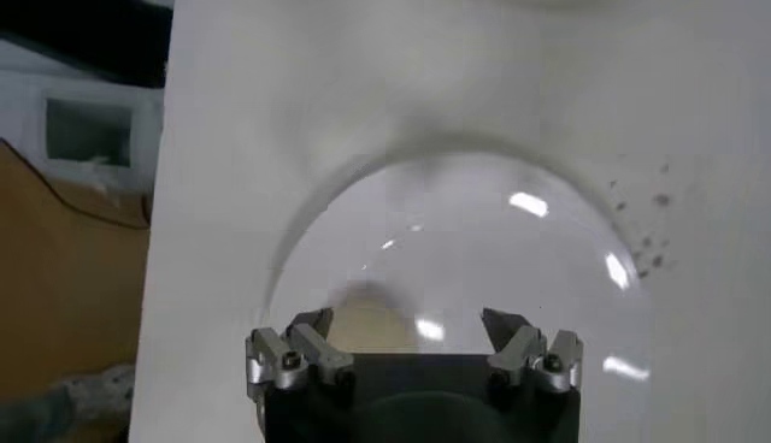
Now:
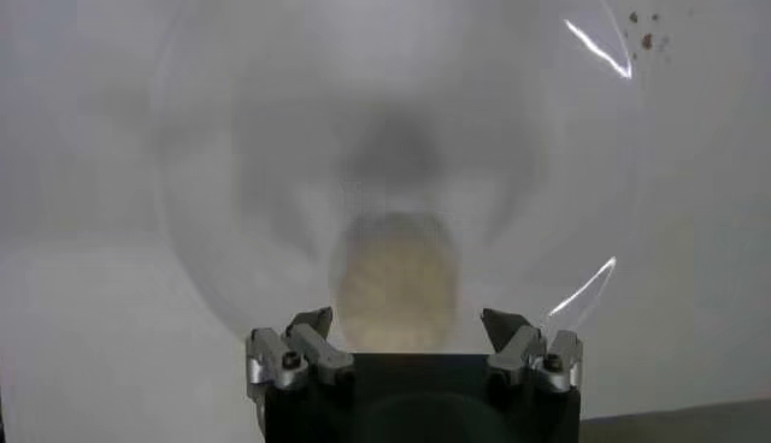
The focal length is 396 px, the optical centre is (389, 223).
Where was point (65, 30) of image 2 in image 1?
[218, 227]
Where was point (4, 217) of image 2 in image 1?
[152, 357]
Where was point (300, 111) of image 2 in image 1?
[376, 299]
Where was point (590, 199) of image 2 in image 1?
[602, 387]
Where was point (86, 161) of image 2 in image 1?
[214, 321]
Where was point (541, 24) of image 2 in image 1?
[570, 248]
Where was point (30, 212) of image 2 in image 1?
[170, 355]
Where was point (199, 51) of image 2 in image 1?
[310, 255]
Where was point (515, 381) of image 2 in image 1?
on the gripper
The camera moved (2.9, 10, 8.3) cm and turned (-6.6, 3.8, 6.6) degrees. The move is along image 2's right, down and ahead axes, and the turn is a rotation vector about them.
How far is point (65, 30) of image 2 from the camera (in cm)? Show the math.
In image 1: (218, 227)
Lens distortion: small
With the camera's turn undone = (218, 227) rotated by (6.6, -3.8, -6.6) degrees = (184, 203)
Disparity in y = 203 − 30 = 173 px
Pixels from centre = 203 − 223 = -20 px
Depth = (focal length × move down − pixels from centre × move ahead) / disparity = (396 × 10 − (-20) × 8.3) / 173 = (3960 − (-166)) / 173 = 4126 / 173 = 23.8 cm
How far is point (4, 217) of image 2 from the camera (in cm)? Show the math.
In image 1: (152, 357)
Lens distortion: small
With the camera's turn undone = (152, 357) rotated by (6.6, -3.8, -6.6) degrees = (139, 340)
Disparity in x = 139 − 4 = 135 px
Pixels from centre = 139 − 389 = -250 px
Depth = (focal length × move right − pixels from centre × move ahead) / disparity = (396 × 2.9 − (-250) × 8.3) / 135 = (1148.4 − (-2075)) / 135 = 3223.4 / 135 = 23.9 cm
